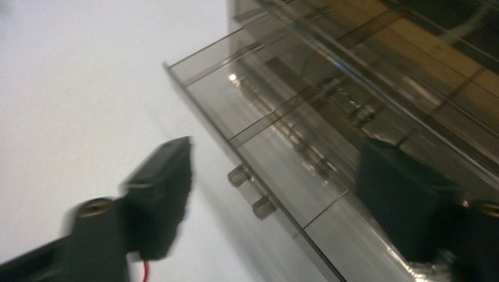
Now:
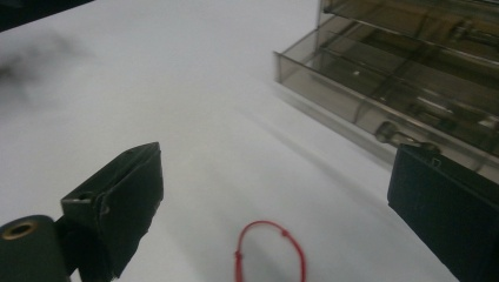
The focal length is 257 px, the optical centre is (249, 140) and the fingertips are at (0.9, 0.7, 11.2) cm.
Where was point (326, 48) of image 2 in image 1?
[240, 57]
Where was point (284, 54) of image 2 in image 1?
[172, 68]
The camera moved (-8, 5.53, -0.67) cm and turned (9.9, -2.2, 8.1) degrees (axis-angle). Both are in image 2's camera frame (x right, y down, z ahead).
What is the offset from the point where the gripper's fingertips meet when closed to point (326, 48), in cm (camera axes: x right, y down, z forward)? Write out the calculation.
In image 1: (240, 57)
Lens distortion: small
With the camera's turn undone = (240, 57) rotated by (-9.9, 2.2, -8.1) degrees = (242, 105)
Parallax in x = 242 − 326 = -84 px
Pixels from centre = 242 − 249 = -7 px
Depth = (focal length × move right − pixels from centre × move ahead) ÷ parallax = (257 × (-8) − (-7) × (-0.67)) ÷ (-84) = (-2056 − 4.69) ÷ (-84) = -2060.69 ÷ (-84) = 24.5 cm
Right of the camera = (x − centre x) × depth ÷ focal length = (326 − 249) × 24.5 ÷ 257 = 7.3 cm
Down from the camera = (y − centre y) × depth ÷ focal length = (48 − 140) × 24.5 ÷ 257 = -8.8 cm
Offset = (right, down, depth) − fingertips = (7.3, -8.8, 24.5) − (0.9, 0.7, 11.2) = (6.4, -9.5, 13.3) cm
Between the fingers? no
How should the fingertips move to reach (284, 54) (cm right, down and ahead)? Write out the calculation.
In image 1: (172, 68)
Lens distortion: small
With the camera's turn undone = (172, 68) rotated by (-9.9, 2.2, -8.1) degrees = (179, 125)
Parallax in x = 179 − 284 = -105 px
Pixels from centre = 179 − 249 = -70 px
Depth = (focal length × move right − pixels from centre × move ahead) ÷ parallax = (257 × (-8) − (-70) × (-0.67)) ÷ (-105) = (-2056 − 46.9) ÷ (-105) = -2102.9 ÷ (-105) = 20.0 cm
Right of the camera = (x − centre x) × depth ÷ focal length = (284 − 249) × 20.0 ÷ 257 = 2.7 cm
Down from the camera = (y − centre y) × depth ÷ focal length = (54 − 140) × 20.0 ÷ 257 = -6.7 cm
Offset = (right, down, depth) − fingertips = (2.7, -6.7, 20.0) − (0.9, 0.7, 11.2) = (1.8, -7.4, 8.8) cm
Between the fingers? no
